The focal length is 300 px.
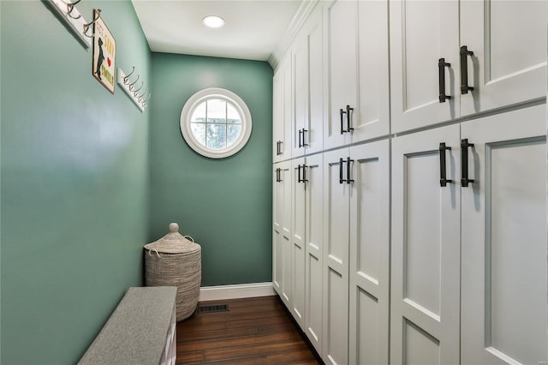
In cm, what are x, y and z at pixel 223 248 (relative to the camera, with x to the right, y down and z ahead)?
(-53, 70, 321)

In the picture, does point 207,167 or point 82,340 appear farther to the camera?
point 207,167

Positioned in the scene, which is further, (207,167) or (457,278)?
(207,167)

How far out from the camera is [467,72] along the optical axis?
86 cm

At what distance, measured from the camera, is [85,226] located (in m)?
1.25

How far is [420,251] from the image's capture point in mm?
1067

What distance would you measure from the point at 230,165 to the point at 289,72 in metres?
1.15

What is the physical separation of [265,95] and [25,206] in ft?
9.08

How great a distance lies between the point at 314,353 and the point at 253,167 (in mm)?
1858

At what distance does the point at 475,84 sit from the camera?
841mm

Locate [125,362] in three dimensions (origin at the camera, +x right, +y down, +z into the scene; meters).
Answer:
(-0.57, 0.69, 1.17)

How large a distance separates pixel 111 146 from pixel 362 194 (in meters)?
1.35

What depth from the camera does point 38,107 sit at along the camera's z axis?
2.95ft

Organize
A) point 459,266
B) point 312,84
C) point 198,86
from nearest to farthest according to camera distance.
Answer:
point 459,266
point 312,84
point 198,86

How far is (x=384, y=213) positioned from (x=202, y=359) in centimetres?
166

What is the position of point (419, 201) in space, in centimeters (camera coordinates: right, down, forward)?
(52, 7, 108)

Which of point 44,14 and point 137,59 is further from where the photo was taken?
point 137,59

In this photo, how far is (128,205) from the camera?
2029 mm

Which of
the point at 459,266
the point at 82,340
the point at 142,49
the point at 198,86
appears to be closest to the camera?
the point at 459,266

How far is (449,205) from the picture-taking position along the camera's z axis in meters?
0.94

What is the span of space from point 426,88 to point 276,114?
2229mm

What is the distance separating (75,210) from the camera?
115 cm

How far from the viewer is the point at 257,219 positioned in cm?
330
